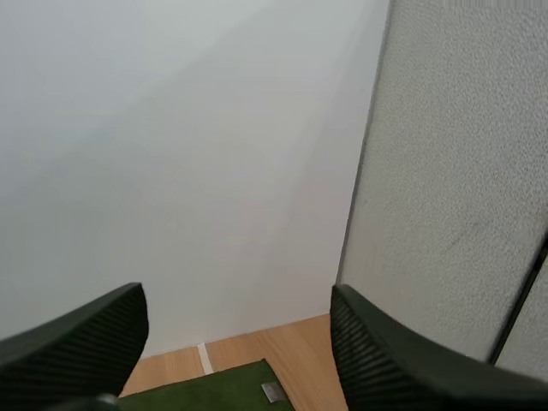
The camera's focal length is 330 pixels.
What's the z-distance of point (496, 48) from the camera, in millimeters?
Approximately 339 mm.
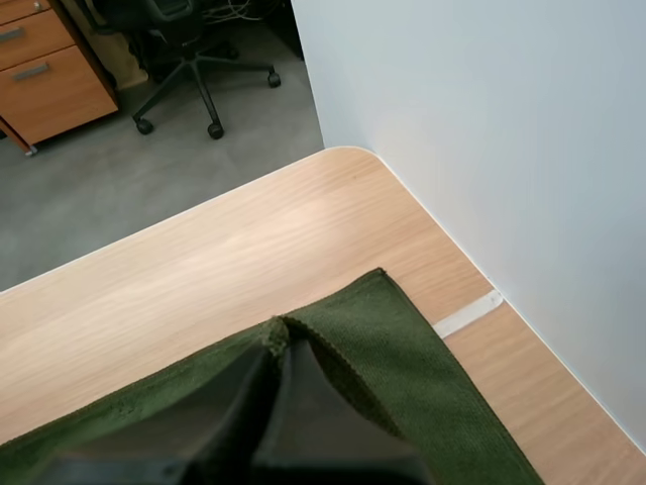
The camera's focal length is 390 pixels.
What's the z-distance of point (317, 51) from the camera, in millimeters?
Approximately 391 mm.
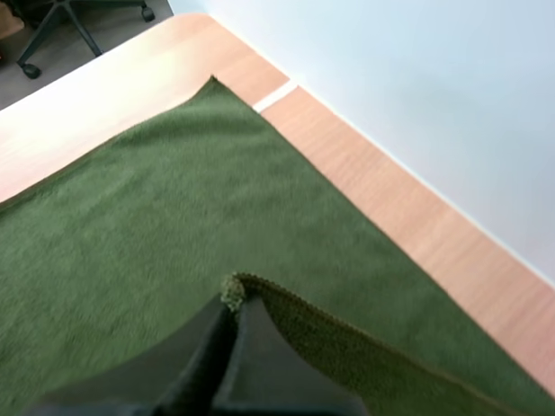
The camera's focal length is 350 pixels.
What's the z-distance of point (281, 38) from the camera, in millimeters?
Approximately 348 mm.
